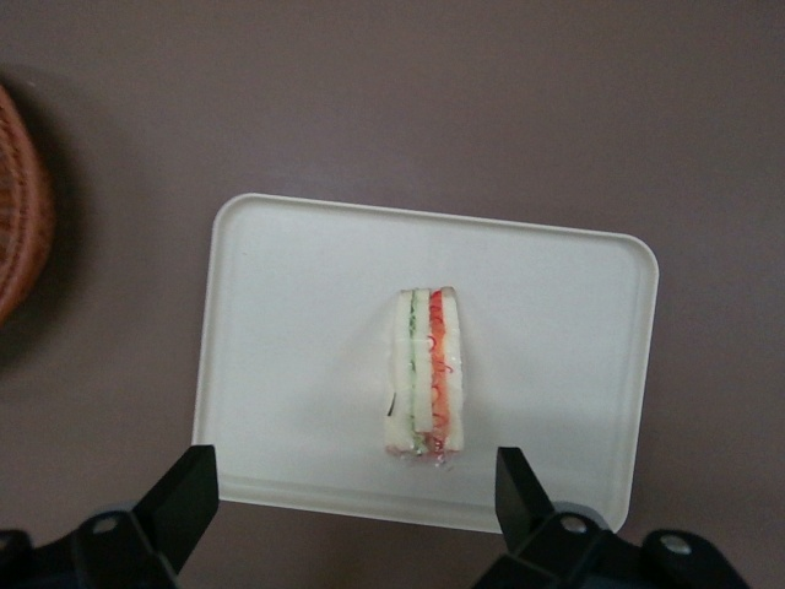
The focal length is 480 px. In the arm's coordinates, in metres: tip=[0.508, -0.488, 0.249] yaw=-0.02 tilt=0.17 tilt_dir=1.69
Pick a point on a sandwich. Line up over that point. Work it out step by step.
Sandwich: pixel (425, 372)
Where the gripper would land: (387, 362)
Offset right in the picture ≈ 0.030 m
Offset up in the picture ≈ 0.001 m
Picture right, in the arm's axes = (cos(yaw), sin(yaw)) = (cos(-0.02), sin(-0.02)) = (1.000, -0.020)
Picture up, in the arm's axes = (-sin(yaw), cos(yaw)) = (0.020, 1.000)
Move = offset right × picture right + offset up × picture up = 0.030 × (1.000, -0.020) + 0.001 × (0.020, 1.000) = (0.030, 0.000) m
Goal = tip + move = (0.508, -0.488) + (0.030, 0.000) = (0.538, -0.488) m
Length of the move = √(0.030² + 0.000²) = 0.030 m
Lined up already (within 0.02 m)? 0.030 ≥ 0.02, so no
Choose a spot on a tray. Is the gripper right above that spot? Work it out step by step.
Tray: pixel (282, 319)
Where the gripper would land: (387, 362)
Offset right in the picture ≈ -0.090 m
Offset up in the picture ≈ 0.039 m
Picture right, in the arm's axes = (cos(yaw), sin(yaw)) = (cos(-0.02), sin(-0.02)) = (1.000, -0.020)
Picture up, in the arm's axes = (-sin(yaw), cos(yaw)) = (0.020, 1.000)
Move = offset right × picture right + offset up × picture up = -0.090 × (1.000, -0.020) + 0.039 × (0.020, 1.000) = (-0.089, 0.041) m
Goal = tip + move = (0.508, -0.488) + (-0.089, 0.041) = (0.419, -0.447) m
Length of the move = √((-0.089)² + 0.041²) = 0.098 m
Lined up (within 0.02 m)? 0.098 ≥ 0.02, so no
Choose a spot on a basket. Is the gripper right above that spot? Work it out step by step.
Basket: pixel (19, 221)
Where the gripper would land: (387, 362)
Offset right in the picture ≈ -0.301 m
Offset up in the picture ≈ 0.124 m
Picture right, in the arm's axes = (cos(yaw), sin(yaw)) = (cos(-0.02), sin(-0.02)) = (1.000, -0.020)
Picture up, in the arm's axes = (-sin(yaw), cos(yaw)) = (0.020, 1.000)
Move = offset right × picture right + offset up × picture up = -0.301 × (1.000, -0.020) + 0.124 × (0.020, 1.000) = (-0.299, 0.130) m
Goal = tip + move = (0.508, -0.488) + (-0.299, 0.130) = (0.209, -0.358) m
Length of the move = √((-0.299)² + 0.130²) = 0.326 m
Lined up (within 0.02 m)? 0.326 ≥ 0.02, so no
